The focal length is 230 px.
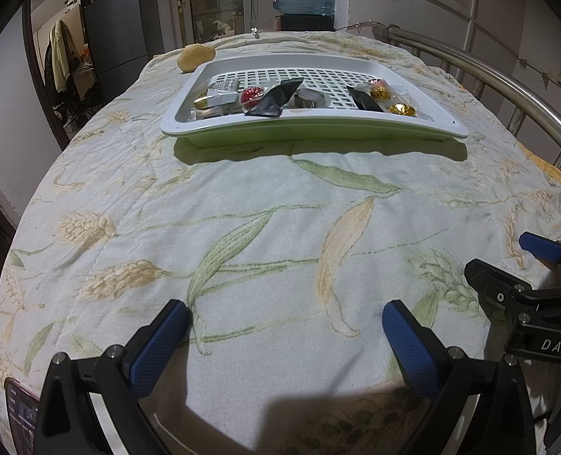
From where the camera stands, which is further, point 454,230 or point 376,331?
point 454,230

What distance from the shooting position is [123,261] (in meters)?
0.118

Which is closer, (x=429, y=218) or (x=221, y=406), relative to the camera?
(x=221, y=406)

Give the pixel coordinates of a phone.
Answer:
[21, 417]

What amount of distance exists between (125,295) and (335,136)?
196 millimetres

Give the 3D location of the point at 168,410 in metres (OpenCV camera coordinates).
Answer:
(-0.051, 0.082, 0.071)

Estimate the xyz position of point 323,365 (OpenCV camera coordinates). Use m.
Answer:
(0.019, 0.060, 0.088)

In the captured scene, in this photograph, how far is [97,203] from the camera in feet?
0.490

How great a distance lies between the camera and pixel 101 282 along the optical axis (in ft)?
0.356

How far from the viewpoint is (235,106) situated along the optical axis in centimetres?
19.5

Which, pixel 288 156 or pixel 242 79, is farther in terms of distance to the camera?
pixel 242 79

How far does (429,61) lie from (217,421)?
0.858 m

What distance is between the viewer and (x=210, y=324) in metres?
0.100

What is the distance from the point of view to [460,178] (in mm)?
171

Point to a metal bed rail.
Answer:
(496, 85)

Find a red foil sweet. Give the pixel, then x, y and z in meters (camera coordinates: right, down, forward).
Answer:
[252, 96], at (-0.029, -0.131, 0.204)

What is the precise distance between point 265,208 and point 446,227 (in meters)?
0.127

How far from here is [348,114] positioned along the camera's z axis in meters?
0.160

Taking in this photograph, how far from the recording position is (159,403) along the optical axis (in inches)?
2.85

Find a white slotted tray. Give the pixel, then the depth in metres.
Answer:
(401, 124), 0.165 metres

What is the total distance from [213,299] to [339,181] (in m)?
0.114
